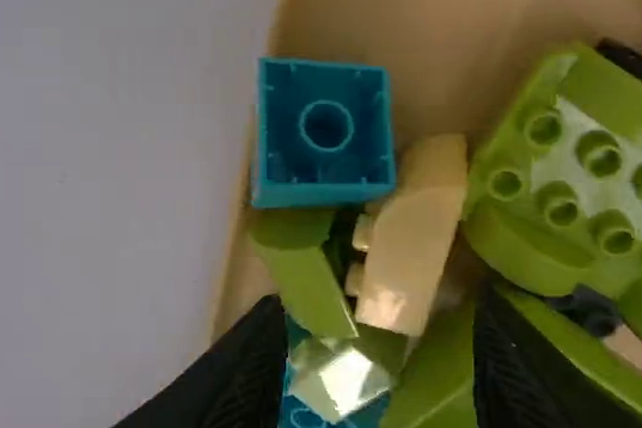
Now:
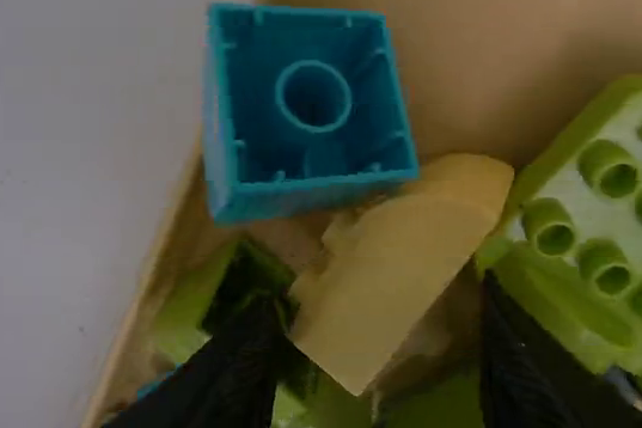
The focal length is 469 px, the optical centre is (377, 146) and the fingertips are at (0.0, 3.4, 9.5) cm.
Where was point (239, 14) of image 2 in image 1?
[279, 66]
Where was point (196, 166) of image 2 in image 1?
[248, 163]
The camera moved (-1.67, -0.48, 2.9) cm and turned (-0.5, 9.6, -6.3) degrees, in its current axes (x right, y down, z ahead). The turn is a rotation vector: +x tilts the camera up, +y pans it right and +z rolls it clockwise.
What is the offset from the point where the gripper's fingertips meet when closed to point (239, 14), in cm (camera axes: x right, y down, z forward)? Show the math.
Same point in image 1: (279, 66)
Lens distortion: small
With the camera's turn undone = (279, 66) rotated by (0.5, -9.6, 6.3) degrees = (203, 42)
Shift in x = 203 − 239 = -36 px
Pixels from centre = 203 − 377 = -174 px
Depth = (focal length × move right − pixels from centre × move ahead) ÷ shift = (469 × (-1.67) − (-174) × 2.9) ÷ (-36) = (-783.23 − (-504.6)) ÷ (-36) = -278.63 ÷ (-36) = 7.7 cm
Right of the camera = (x − centre x) × depth ÷ focal length = (239 − 377) × 7.7 ÷ 469 = -2.3 cm
Down from the camera = (y − centre y) × depth ÷ focal length = (14 − 146) × 7.7 ÷ 469 = -2.2 cm
From the fingertips = (right, down, depth) − fingertips = (-2.3, -2.2, 7.7) − (0.0, 3.4, 9.5) = (-2.3, -5.6, -1.8) cm
If I closed now, would that point be between the fingertips? no
